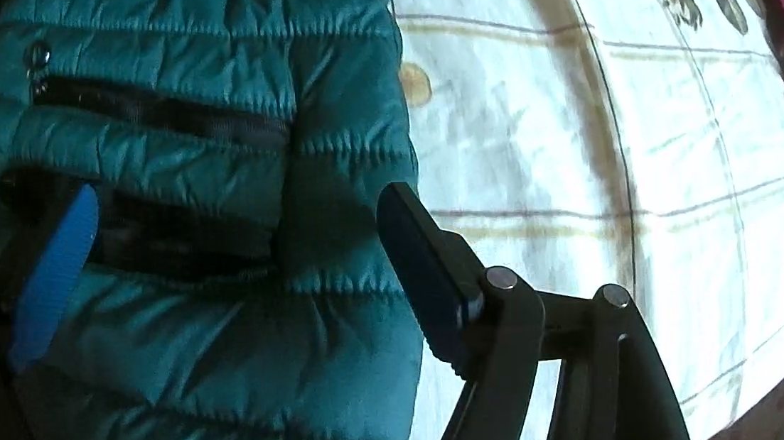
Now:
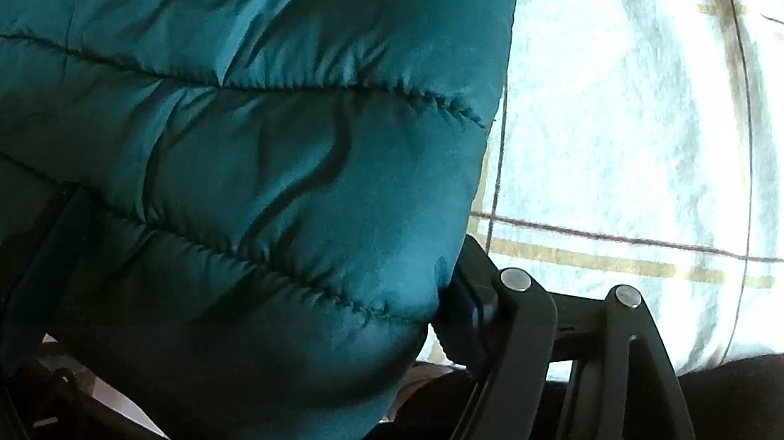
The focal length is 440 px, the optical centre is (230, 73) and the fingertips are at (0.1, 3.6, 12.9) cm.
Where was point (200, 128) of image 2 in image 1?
out of view
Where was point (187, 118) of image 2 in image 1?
[131, 439]
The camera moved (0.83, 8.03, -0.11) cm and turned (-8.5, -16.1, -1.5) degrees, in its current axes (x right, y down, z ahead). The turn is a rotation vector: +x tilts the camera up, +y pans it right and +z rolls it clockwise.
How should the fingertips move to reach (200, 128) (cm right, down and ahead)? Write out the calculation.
In image 1: out of view, so can't triangulate
Estimated depth ≈ 11.1 cm
Right of the camera = (x - centre x) · depth / focal length = (200 - 230) · 11.1 / 440 = -0.8 cm
Down from the camera = (y - centre y) · depth / focal length = (128 - 73) · 11.1 / 440 = 1.4 cm
From the fingertips = (right, down, depth) - fingertips = (-0.8, 1.4, 11.1) - (0.1, 3.6, 12.9) = (-0.9, -2.2, -1.8) cm
Between the fingers? no
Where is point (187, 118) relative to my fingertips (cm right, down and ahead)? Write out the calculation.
In image 1: (131, 439)
Lens distortion: too large to triangulate
Estimated depth ≈ 11.4 cm
Right of the camera = (x - centre x) · depth / focal length = (187 - 230) · 11.4 / 440 = -1.1 cm
Down from the camera = (y - centre y) · depth / focal length = (118 - 73) · 11.4 / 440 = 1.2 cm
From the fingertips = (right, down, depth) - fingertips = (-1.1, 1.2, 11.4) - (0.1, 3.6, 12.9) = (-1.2, -2.4, -1.5) cm
Between the fingers? no
